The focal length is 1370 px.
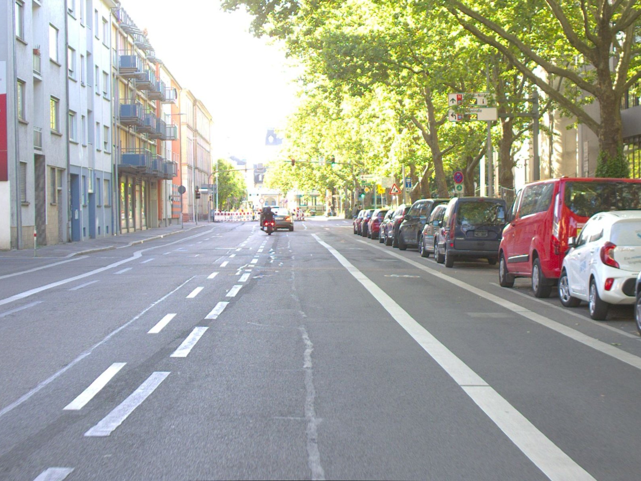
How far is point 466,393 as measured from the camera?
10777 mm

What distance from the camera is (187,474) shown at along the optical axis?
300 inches

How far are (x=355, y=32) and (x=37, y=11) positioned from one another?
479 inches

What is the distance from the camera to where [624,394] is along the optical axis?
1084 centimetres

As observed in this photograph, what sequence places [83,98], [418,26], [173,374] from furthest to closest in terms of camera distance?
1. [83,98]
2. [418,26]
3. [173,374]

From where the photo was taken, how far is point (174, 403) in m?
10.2

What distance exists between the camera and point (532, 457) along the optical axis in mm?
8174

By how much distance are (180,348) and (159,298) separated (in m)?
6.63

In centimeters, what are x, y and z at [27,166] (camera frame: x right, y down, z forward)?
(-1004, -250, 4685)

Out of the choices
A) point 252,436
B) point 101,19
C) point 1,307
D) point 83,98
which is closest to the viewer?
point 252,436

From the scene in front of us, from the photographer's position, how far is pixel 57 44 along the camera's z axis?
53157mm

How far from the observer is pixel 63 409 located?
10.0 m

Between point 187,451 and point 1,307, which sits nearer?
point 187,451

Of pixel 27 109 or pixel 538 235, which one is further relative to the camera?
pixel 27 109

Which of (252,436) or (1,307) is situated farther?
(1,307)

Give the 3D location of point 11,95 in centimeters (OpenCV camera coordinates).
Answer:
(-1044, -487, 4613)

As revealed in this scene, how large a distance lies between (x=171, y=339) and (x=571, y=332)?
15.3 ft

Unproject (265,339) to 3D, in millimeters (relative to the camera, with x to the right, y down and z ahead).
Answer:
(-591, 1048, 14682)

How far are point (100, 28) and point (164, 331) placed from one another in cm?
5154

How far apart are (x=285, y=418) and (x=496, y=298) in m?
11.5

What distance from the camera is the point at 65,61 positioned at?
54.9m

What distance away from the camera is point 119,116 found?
230 feet

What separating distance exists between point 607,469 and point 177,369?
5.21m
